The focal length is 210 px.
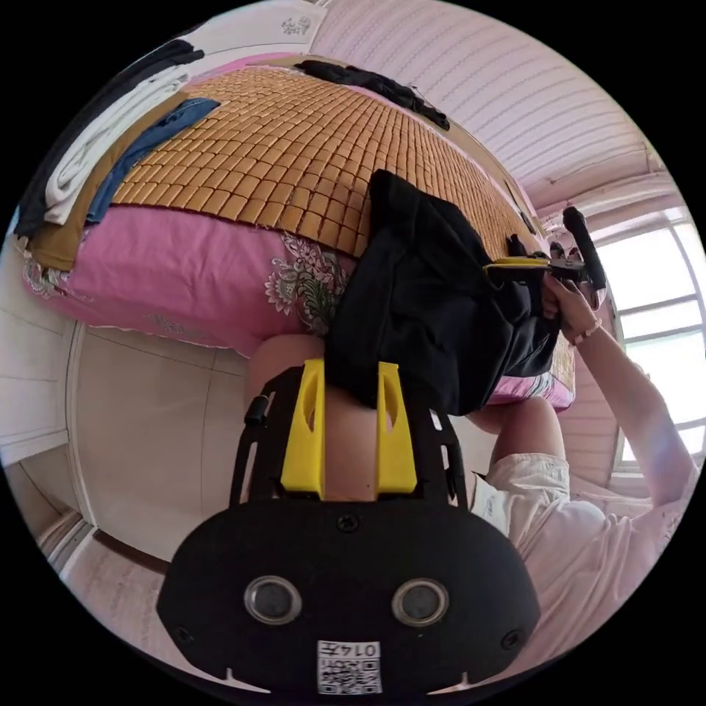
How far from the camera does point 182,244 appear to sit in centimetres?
17.8

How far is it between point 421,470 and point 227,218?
312mm

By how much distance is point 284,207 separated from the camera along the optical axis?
0.745ft

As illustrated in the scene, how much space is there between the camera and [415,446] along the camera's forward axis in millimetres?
74

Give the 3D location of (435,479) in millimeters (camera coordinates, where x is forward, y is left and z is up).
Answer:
(62, -28, -41)

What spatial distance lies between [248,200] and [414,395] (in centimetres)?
30.8

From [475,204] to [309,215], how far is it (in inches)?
25.10

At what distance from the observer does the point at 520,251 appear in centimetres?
54.4

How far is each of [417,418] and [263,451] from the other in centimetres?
6.4

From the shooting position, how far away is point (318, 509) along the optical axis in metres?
0.05

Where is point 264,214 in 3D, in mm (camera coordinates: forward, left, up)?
(213, 116, 187)

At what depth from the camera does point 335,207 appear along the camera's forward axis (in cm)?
25.8

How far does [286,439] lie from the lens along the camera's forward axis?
2.93 inches

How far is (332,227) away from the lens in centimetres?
25.2

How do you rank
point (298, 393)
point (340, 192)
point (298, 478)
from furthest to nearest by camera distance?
1. point (340, 192)
2. point (298, 393)
3. point (298, 478)

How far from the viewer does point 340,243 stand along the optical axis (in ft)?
0.83

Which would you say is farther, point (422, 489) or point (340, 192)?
point (340, 192)

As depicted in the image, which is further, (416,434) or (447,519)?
(416,434)

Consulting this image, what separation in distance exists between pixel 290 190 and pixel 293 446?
1.063 feet

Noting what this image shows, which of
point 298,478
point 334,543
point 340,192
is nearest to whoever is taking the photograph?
point 334,543

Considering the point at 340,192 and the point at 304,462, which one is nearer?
the point at 304,462

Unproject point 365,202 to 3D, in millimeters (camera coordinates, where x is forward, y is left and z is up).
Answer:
(282, -18, 257)
